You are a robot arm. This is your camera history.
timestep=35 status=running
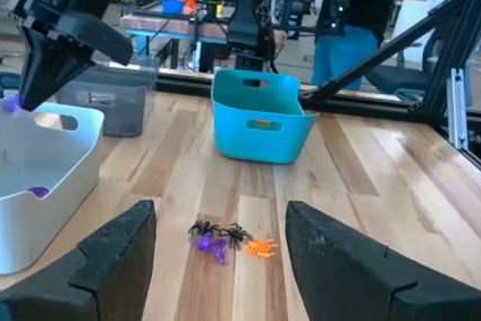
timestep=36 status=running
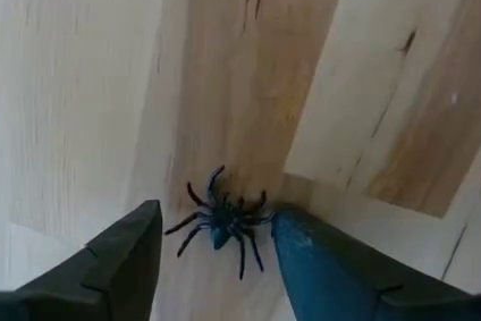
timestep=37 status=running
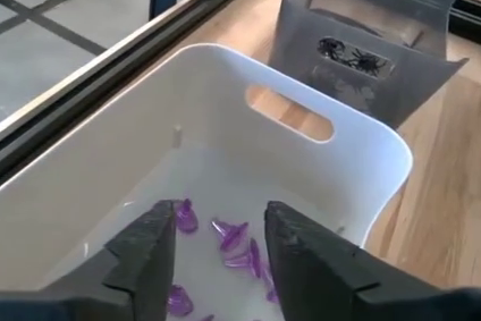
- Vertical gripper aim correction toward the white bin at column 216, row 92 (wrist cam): up
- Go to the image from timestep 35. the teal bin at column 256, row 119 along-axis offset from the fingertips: 36.0 cm
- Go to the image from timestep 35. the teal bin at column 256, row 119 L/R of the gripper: right
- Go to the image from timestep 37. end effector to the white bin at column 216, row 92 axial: 14.1 cm
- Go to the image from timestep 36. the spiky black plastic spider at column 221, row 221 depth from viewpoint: 10.4 cm
